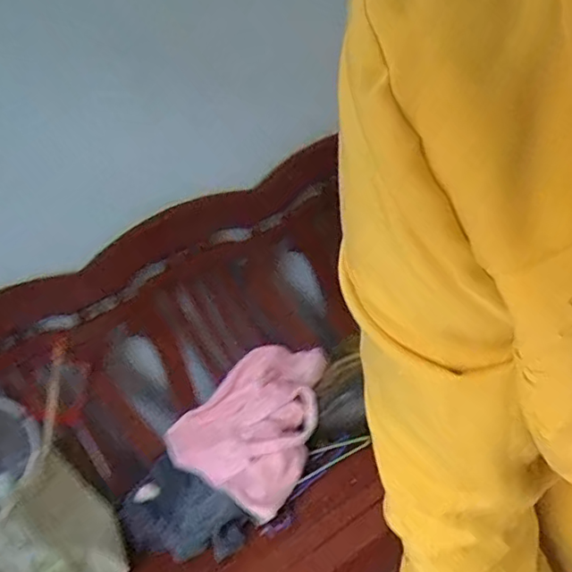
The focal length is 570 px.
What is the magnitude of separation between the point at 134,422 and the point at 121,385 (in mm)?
129

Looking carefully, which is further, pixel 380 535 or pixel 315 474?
pixel 315 474

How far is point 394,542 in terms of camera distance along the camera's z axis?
1.14 m

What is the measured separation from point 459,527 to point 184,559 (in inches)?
42.53

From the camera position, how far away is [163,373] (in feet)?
5.34

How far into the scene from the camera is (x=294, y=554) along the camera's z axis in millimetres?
1105

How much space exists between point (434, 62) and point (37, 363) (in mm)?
1400

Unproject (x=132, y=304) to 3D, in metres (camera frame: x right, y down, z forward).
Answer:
(-0.397, 0.048, 1.481)

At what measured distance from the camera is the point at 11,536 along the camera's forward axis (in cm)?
114.0

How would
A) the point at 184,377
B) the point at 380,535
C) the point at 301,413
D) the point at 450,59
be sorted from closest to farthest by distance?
the point at 450,59 < the point at 380,535 < the point at 301,413 < the point at 184,377

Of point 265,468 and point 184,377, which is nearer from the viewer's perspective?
point 265,468

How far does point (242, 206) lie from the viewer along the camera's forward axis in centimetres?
160.1

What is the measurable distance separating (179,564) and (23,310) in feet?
2.30

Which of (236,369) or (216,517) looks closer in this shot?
(216,517)

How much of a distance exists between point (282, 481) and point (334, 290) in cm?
73.9

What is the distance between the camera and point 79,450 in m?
1.48

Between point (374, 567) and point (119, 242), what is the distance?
934 millimetres

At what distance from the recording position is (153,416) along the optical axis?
5.398 feet

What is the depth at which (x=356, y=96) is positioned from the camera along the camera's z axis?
0.17m

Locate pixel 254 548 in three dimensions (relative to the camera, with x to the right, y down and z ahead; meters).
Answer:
(-0.066, 0.546, 1.165)

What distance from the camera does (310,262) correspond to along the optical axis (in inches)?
71.59

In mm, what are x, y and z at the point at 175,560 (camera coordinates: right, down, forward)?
(-243, 605, 1235)

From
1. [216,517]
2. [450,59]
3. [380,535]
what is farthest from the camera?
[216,517]
